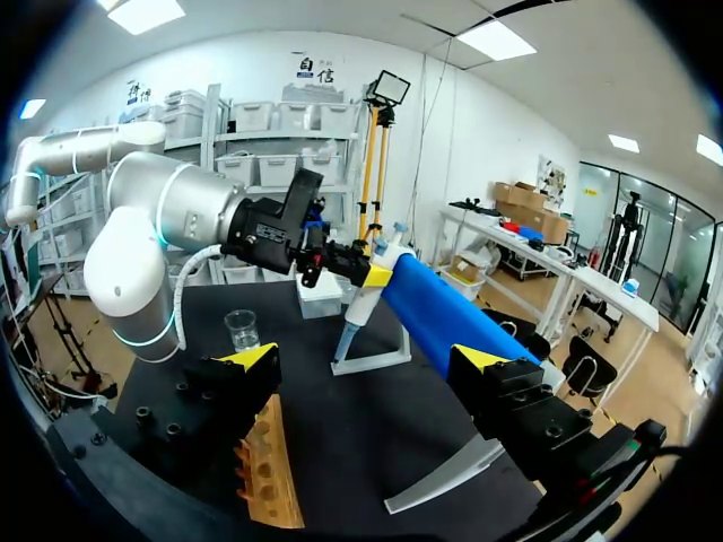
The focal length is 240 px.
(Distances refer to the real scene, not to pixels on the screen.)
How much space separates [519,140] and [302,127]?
3181 mm

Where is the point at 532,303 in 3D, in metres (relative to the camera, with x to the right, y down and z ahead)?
(1.874, 0.443, 2.192)

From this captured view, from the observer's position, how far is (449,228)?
2.863 m

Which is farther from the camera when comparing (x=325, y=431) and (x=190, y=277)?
(x=190, y=277)

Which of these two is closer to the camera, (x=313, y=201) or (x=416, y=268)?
(x=313, y=201)

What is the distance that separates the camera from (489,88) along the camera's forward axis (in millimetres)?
2272

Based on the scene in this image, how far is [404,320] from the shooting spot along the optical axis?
0.261 meters

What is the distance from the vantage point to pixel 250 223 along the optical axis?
222mm

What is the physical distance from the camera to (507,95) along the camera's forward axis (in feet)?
7.786

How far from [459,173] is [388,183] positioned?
3.234 ft

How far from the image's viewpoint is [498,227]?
6.096ft

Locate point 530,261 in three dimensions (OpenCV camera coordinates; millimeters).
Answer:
(2195, -34, 2653)

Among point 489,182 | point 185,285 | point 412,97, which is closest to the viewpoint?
point 185,285

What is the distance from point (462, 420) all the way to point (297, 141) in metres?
2.181

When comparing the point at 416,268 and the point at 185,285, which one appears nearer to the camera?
the point at 416,268

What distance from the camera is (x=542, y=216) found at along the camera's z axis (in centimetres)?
229.8

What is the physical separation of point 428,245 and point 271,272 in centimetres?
191.8

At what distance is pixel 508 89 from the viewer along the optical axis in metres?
2.214

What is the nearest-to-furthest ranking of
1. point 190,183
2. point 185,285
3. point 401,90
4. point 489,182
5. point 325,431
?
point 190,183
point 325,431
point 401,90
point 185,285
point 489,182

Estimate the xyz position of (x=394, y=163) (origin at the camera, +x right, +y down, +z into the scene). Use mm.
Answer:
(298, -1063, 2350)

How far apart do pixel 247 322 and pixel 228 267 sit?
1.657m

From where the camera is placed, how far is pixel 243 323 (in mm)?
438

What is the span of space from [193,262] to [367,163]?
1.656 metres
